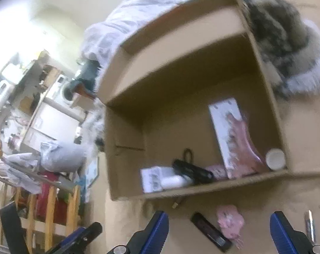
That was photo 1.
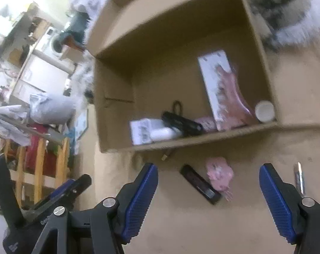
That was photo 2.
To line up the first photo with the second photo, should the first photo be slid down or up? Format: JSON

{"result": "up"}

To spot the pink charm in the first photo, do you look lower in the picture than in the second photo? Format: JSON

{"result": "yes"}

